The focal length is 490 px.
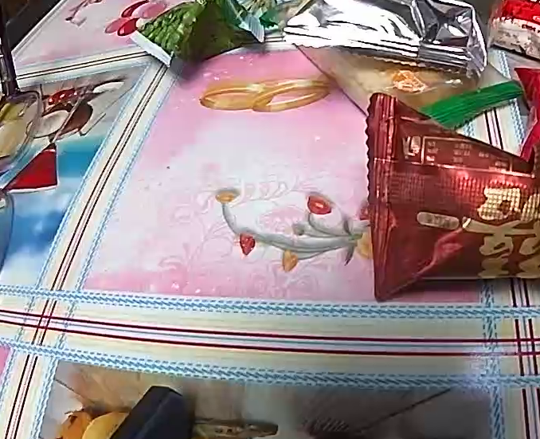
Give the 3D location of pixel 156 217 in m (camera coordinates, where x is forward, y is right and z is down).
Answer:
(0.165, -0.039, -0.001)

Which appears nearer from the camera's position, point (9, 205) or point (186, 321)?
point (186, 321)

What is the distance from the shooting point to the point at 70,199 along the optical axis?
18.2 cm

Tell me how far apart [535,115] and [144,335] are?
14.3 centimetres

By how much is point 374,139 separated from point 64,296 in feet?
0.362

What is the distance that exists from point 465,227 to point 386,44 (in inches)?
2.84

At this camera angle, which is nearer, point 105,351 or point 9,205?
point 105,351

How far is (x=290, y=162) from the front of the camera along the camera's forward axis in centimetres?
16.8

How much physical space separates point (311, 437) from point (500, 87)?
13.6cm

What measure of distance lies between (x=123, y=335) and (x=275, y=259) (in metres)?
0.051

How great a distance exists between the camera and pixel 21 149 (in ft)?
0.702

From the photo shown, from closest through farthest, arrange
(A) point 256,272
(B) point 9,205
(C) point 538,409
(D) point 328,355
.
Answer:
(C) point 538,409
(D) point 328,355
(A) point 256,272
(B) point 9,205

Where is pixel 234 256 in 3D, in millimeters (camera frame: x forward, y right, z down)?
(148, -11, 11)

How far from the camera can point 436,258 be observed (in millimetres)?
117

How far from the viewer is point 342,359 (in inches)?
4.72

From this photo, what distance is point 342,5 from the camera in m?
0.155

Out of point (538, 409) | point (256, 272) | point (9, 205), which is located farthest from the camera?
point (9, 205)

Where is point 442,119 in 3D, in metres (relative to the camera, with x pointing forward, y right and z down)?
(0.156, 0.057, -0.034)

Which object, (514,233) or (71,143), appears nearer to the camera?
(514,233)

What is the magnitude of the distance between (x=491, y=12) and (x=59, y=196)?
6.91 inches

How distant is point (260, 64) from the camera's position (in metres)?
0.213

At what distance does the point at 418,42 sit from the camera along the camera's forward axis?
0.149m

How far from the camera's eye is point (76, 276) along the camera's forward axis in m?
0.157
